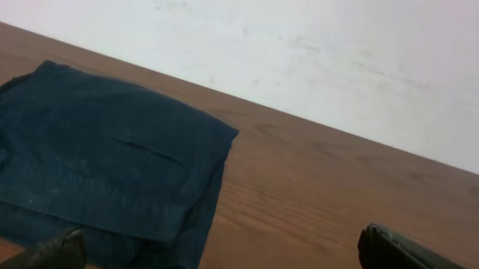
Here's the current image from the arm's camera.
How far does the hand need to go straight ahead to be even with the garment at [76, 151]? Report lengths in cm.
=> 17.5
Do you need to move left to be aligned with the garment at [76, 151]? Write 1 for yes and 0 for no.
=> 1
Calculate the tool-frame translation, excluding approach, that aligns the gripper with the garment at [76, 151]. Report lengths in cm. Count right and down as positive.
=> [-14.1, 6.2]
